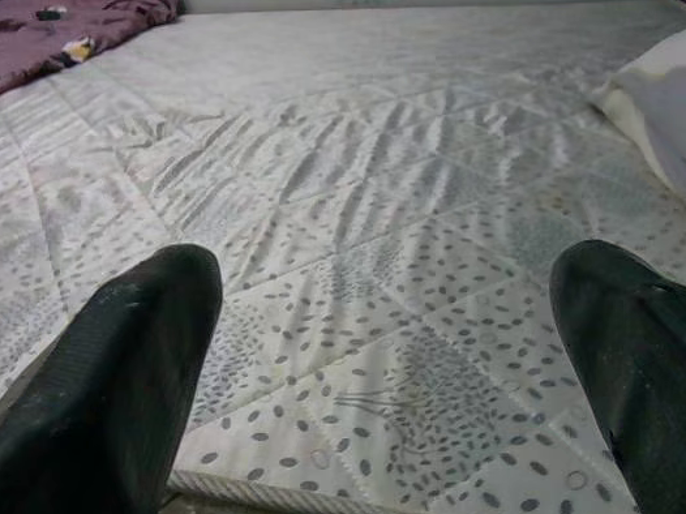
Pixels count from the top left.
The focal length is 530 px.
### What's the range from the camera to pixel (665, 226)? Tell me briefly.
Looks like 0.438 meters.

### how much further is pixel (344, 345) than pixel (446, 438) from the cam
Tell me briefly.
0.063 meters farther.

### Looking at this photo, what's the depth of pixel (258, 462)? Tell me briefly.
About 0.274 meters.

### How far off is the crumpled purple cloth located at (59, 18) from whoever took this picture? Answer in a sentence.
It's 1.243 meters away.

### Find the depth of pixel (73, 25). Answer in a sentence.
It's about 1.206 meters away.

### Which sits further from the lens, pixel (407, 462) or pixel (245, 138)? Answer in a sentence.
Pixel (245, 138) is further.

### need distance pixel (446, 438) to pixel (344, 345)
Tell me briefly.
approx 0.091 meters

